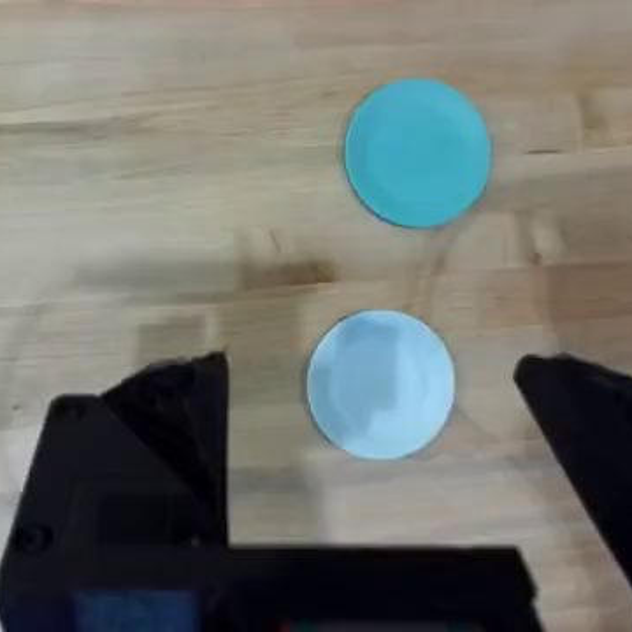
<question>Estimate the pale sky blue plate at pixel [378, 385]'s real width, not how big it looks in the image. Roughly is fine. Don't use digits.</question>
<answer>twelve centimetres</answer>
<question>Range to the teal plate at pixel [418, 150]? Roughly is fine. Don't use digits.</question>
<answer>fifty centimetres</answer>
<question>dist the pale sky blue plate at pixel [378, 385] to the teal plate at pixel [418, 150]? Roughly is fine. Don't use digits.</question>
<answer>nineteen centimetres</answer>
